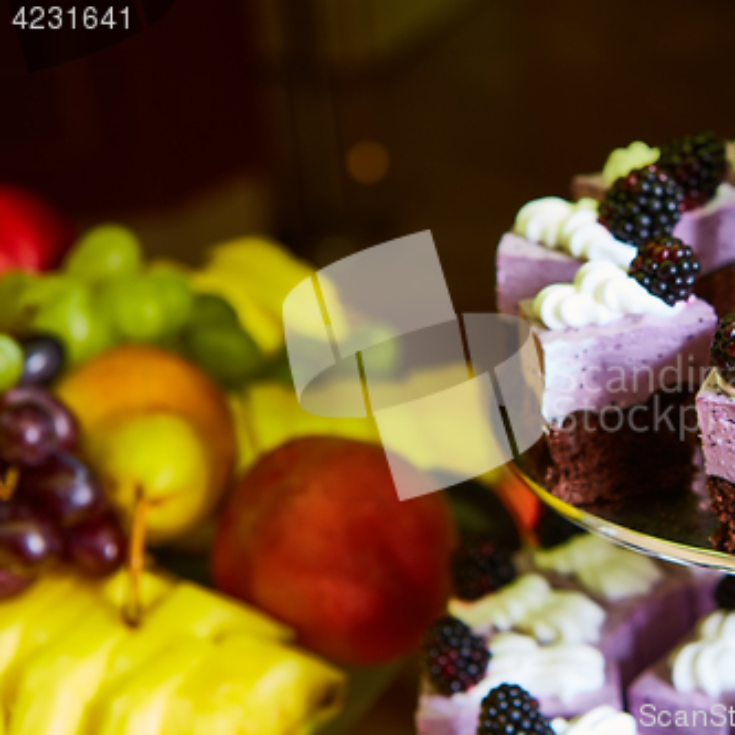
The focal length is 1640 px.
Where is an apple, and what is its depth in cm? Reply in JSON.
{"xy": [336, 548], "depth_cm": 48.9}
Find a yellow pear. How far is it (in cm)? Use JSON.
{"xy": [157, 471], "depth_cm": 49.7}
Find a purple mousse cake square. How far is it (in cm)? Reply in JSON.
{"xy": [623, 402], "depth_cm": 41.9}
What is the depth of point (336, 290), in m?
0.476
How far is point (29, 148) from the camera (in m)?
0.646
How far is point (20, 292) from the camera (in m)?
0.539
